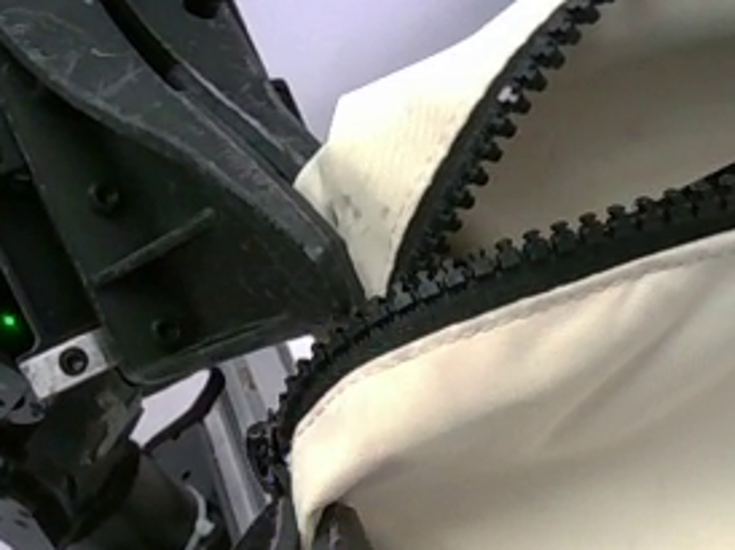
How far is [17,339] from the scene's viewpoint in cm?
33.3

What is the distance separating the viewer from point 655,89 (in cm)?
17.0

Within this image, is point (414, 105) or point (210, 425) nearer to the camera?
point (414, 105)

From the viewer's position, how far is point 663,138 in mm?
172

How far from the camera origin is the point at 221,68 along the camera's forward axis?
194mm

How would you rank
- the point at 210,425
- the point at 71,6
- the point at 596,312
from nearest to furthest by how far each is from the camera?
the point at 596,312, the point at 71,6, the point at 210,425

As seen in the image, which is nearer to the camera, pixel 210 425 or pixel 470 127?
pixel 470 127

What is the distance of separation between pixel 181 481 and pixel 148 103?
1.159ft

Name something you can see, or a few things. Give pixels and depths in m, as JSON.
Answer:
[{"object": "zipper teeth", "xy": [629, 224], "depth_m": 0.134}]

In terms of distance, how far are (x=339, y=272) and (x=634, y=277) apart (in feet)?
0.14

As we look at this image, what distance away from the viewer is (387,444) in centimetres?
13.0

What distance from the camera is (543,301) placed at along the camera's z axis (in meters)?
0.13

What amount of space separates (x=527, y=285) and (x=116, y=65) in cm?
9.9

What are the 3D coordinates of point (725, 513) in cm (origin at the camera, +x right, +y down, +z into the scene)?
(5.7, 3.8, 16.4)

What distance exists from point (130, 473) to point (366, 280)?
34.2 centimetres

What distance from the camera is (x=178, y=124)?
18.1cm

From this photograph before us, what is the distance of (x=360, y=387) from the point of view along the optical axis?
0.422ft

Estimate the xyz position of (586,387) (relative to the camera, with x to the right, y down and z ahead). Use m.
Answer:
(0.029, 0.015, 0.140)
